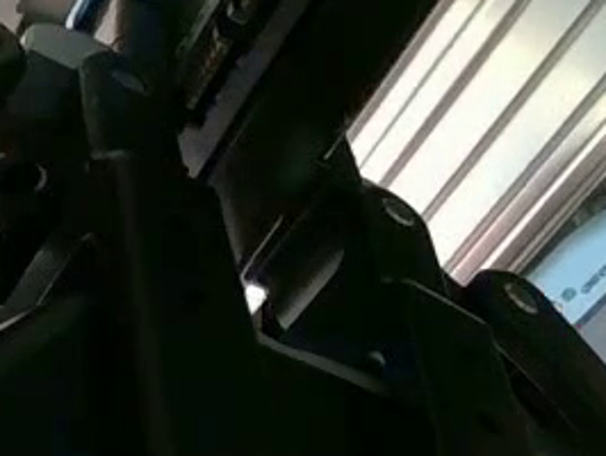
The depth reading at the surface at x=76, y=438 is 7 centimeters.
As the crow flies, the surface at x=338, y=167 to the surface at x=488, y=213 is 51 centimeters.
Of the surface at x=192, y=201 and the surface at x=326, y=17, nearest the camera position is the surface at x=192, y=201.
